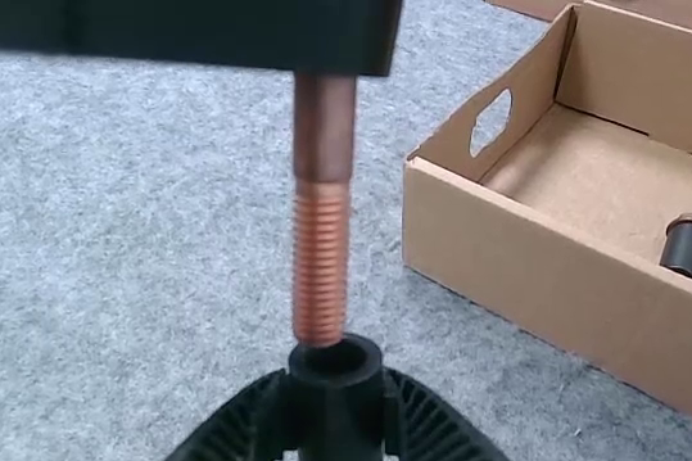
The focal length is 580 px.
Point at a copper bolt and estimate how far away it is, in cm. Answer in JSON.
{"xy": [324, 98], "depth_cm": 8.7}
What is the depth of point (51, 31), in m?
0.077
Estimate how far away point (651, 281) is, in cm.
20.4
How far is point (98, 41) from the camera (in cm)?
8.1
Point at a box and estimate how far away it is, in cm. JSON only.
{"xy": [643, 120], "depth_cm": 34.5}
